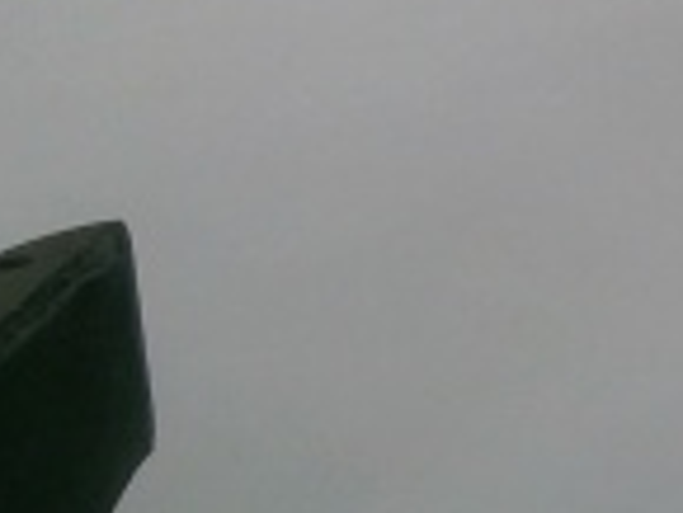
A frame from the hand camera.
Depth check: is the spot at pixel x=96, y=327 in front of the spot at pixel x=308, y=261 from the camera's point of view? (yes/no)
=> Yes.
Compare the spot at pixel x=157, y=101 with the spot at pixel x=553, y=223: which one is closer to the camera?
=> The spot at pixel x=553, y=223.
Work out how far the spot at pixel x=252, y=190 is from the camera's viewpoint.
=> 289 mm.
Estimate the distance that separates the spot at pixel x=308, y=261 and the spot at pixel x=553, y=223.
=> 68 mm.
